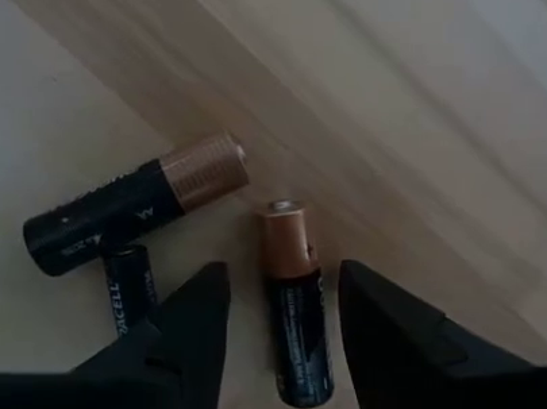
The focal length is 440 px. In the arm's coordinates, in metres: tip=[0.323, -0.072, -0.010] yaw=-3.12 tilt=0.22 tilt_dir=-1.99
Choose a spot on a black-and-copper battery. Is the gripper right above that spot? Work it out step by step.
Black-and-copper battery: at (295, 311)
Where the gripper would land: (272, 277)
Error right in the picture: about 0.003 m
Error up in the picture: about -0.003 m
Picture right, in the arm's axes = (cos(yaw), sin(yaw)) = (cos(-3.12), sin(-3.12)) = (-1.000, -0.022)
Picture up, in the arm's axes = (-sin(yaw), cos(yaw)) = (0.022, -1.000)
Move = error right * picture right + error up * picture up = 0.003 * (-1.000, -0.022) + (-0.003) * (0.022, -1.000) = (-0.003, 0.003) m
Target = tip + move = (0.323, -0.072) + (-0.003, 0.003) = (0.320, -0.069) m
Length of the move = sqrt((-0.003)^2 + 0.003^2) = 0.004 m
Lined up (within 0.02 m)? 0.004 < 0.02, so yes
